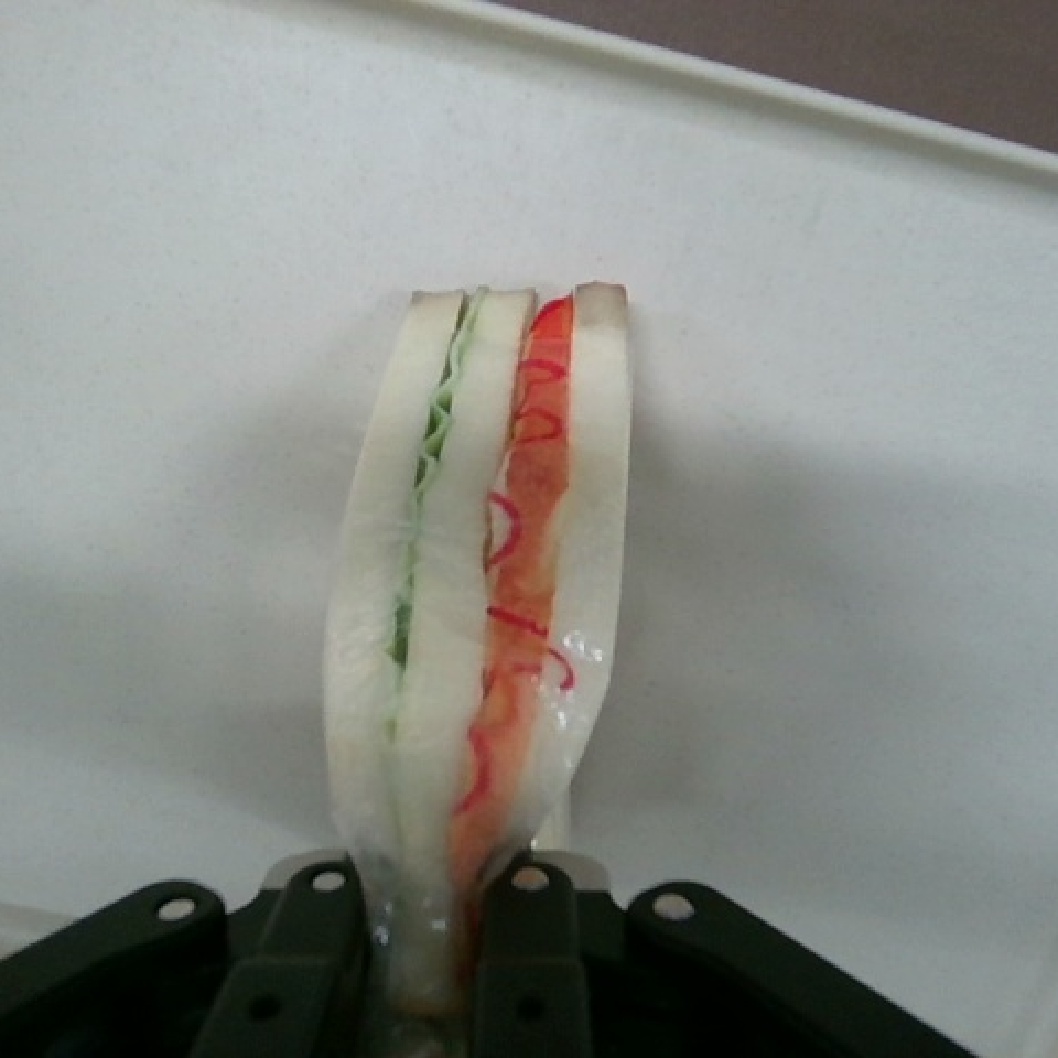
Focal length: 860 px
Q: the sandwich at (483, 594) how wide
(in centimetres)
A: 4.5
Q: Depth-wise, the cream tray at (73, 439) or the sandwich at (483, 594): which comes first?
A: sandwich
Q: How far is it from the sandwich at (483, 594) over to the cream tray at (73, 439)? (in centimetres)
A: 12.5
